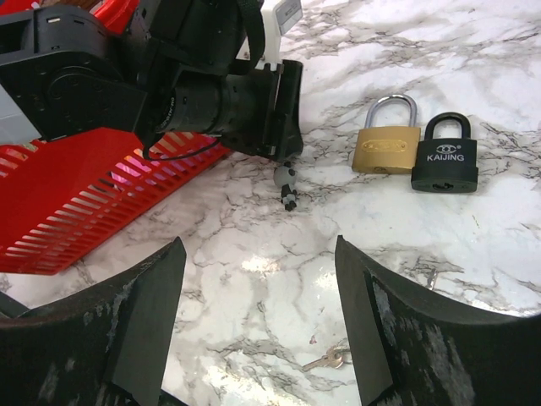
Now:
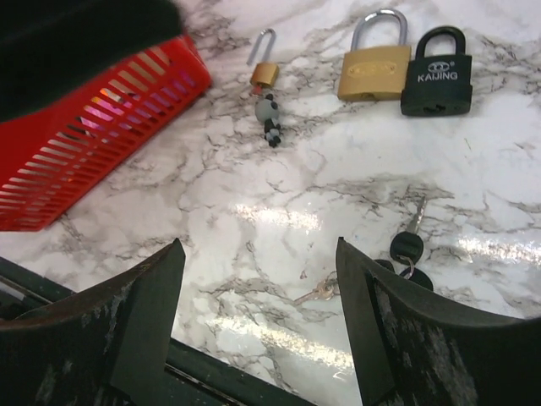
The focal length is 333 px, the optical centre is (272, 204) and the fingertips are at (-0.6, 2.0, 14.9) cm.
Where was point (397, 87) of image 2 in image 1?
[408, 164]
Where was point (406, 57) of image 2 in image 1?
[416, 138]
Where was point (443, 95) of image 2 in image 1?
[451, 174]
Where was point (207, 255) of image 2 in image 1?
[218, 312]
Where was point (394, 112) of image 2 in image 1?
[405, 187]
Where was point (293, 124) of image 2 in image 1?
[309, 191]
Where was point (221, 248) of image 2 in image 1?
[233, 306]
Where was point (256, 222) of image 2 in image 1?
[268, 283]
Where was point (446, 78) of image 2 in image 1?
[453, 159]
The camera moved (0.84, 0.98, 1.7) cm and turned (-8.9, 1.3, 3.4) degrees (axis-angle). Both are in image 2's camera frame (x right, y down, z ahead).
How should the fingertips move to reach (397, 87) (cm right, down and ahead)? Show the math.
Same point in image 1: (408, 164)
Lens distortion: small
Without the rotation = (408, 164) rotated by (8.9, -1.3, -3.4) degrees = (399, 103)
Disparity in y = 103 − 87 = 16 px
Pixels from centre = 103 − 204 = -101 px
Depth = (focal length × move down − pixels from centre × move ahead) / disparity = (333 × 0.98 − (-101) × 1.7) / 16 = (326.34 − (-171.7)) / 16 = 498.04 / 16 = 31.1 cm
Right of the camera = (x − centre x) × depth / focal length = (397 − 272) × 31.1 / 333 = 11.7 cm
Down from the camera = (y − centre y) × depth / focal length = (87 − 204) × 31.1 / 333 = -10.9 cm
From the fingertips = (right, down, depth) − fingertips = (11.7, -10.9, 31.1) − (-0.6, 2.0, 14.9) = (12.3, -12.9, 16.2) cm
Between the fingers? no
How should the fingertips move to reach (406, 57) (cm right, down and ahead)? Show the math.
Same point in image 1: (416, 138)
Lens distortion: small
Without the rotation = (416, 138) rotated by (8.9, -1.3, -3.4) degrees = (408, 74)
Disparity in y = 74 − 57 = 17 px
Pixels from centre = 74 − 204 = -130 px
Depth = (focal length × move down − pixels from centre × move ahead) / disparity = (333 × 0.98 − (-130) × 1.7) / 17 = (326.34 − (-221)) / 17 = 547.34 / 17 = 32.2 cm
Right of the camera ≈ 13.0 cm
Down from the camera ≈ -14.4 cm
From the fingertips = (right, down, depth) − fingertips = (13.0, -14.4, 32.2) − (-0.6, 2.0, 14.9) = (13.6, -16.4, 17.3) cm
Between the fingers? no
